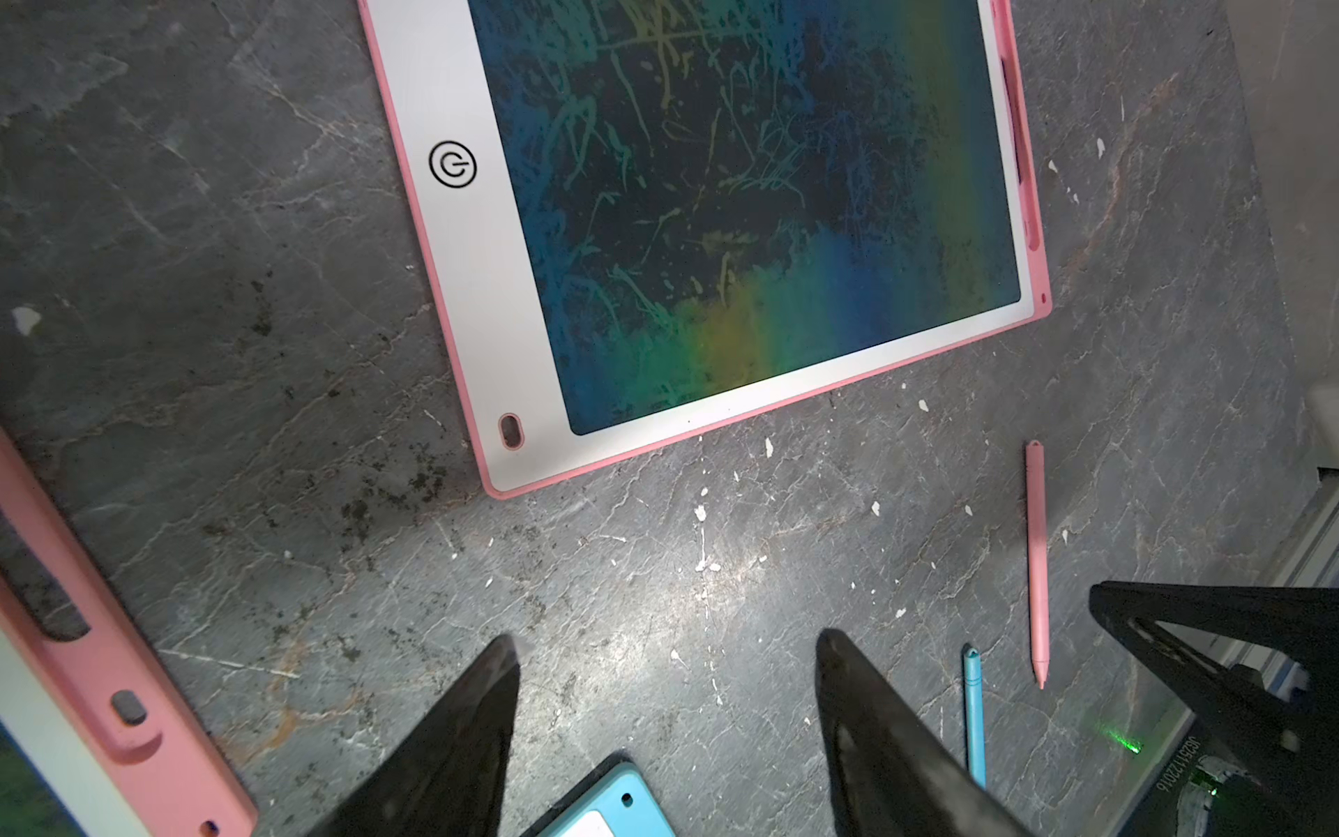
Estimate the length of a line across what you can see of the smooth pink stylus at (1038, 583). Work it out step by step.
True size ≈ 12.2 cm
Edges: (1034, 440), (1042, 687)
Size in pixels = √((1042 - 1034)² + (687 - 440)²) = 247 px
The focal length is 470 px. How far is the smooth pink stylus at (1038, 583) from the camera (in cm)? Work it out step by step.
Distance from the camera = focal length · true size / size in pixels = 470 · 12.2 / 247 = 23.2 cm
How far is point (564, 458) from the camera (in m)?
0.149
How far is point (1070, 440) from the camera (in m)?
0.251
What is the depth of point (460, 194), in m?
0.138
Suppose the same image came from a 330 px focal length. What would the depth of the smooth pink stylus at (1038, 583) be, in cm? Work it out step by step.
Distance from the camera = focal length · true size / size in pixels = 330 · 12.2 / 247 = 16.3 cm
